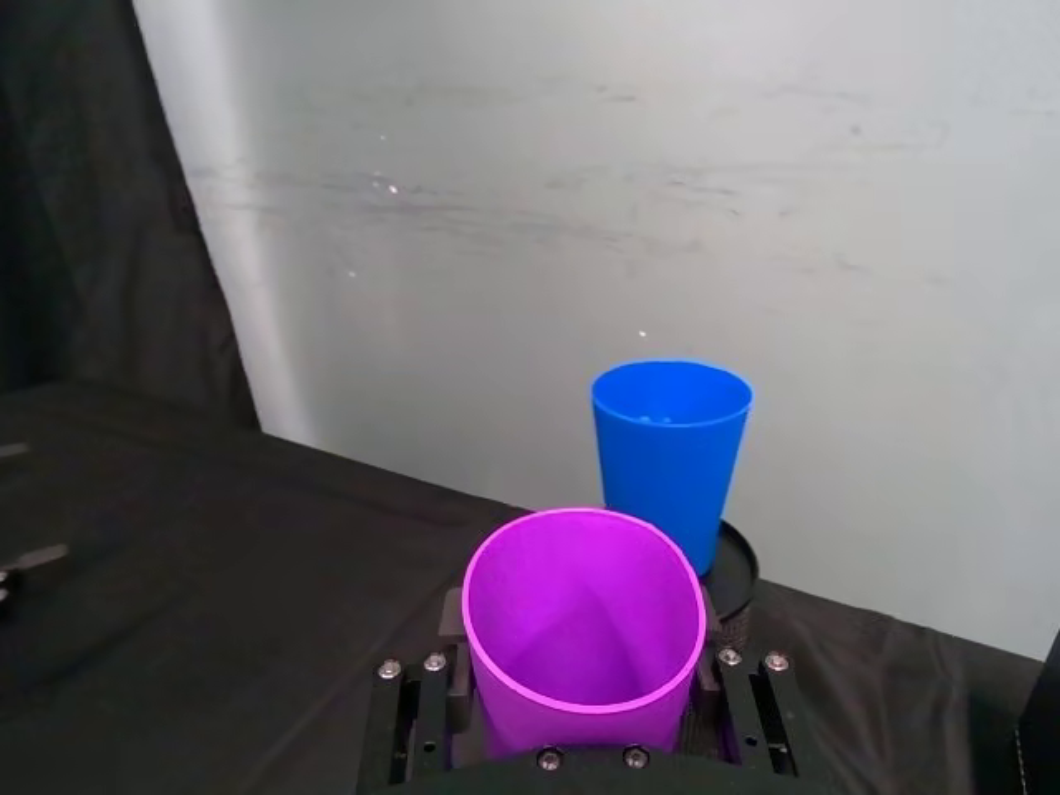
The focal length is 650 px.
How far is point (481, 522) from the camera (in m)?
0.475
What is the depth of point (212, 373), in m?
0.899
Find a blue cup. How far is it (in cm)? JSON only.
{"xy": [650, 426], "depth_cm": 23.5}
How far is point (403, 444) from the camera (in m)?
0.973
